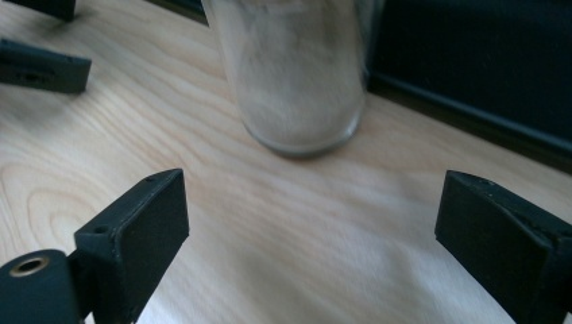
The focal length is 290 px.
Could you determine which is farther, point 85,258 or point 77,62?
point 77,62

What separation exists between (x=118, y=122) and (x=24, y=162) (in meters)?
0.048

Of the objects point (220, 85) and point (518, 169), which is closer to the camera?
point (518, 169)

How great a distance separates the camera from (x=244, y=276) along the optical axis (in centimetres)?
10.9

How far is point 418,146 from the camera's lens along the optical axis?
5.22 inches

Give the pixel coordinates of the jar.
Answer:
(297, 74)

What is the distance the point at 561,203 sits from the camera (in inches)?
4.49

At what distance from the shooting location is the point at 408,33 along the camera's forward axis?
6.21 inches

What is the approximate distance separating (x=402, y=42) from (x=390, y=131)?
2.17 inches

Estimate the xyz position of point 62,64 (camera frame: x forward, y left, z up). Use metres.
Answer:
(0.146, 0.112, 0.050)

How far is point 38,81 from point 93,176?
5.5cm

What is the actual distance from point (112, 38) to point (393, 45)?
0.586 feet

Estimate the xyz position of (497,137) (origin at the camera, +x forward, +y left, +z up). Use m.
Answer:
(0.132, -0.096, 0.012)

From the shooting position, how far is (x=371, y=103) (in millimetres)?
147

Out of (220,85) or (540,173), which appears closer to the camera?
(540,173)

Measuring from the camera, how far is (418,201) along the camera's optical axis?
0.119 metres

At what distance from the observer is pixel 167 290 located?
109 mm

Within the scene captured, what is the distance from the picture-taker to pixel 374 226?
0.115m
